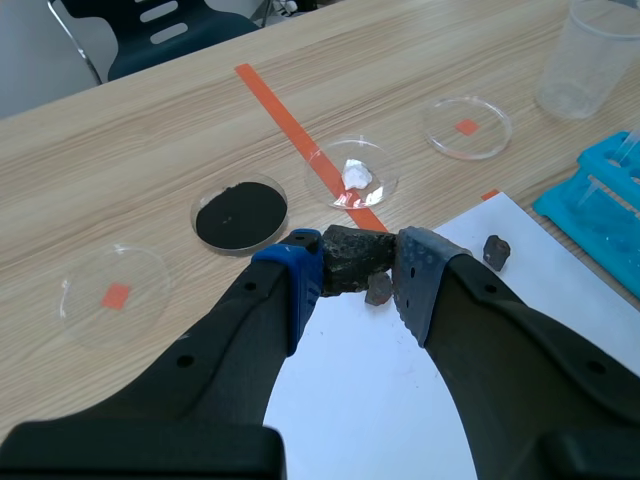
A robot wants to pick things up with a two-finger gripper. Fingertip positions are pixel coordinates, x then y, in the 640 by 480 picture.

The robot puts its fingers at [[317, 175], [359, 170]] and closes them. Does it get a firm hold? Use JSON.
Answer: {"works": false, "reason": "finger_hits_object"}

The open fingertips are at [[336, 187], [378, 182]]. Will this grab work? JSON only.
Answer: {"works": true}

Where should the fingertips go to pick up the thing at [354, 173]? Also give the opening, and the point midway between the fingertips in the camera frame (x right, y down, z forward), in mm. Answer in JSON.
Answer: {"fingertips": [[331, 176], [381, 178]], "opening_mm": 47, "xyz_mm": [31, -66, 373]}

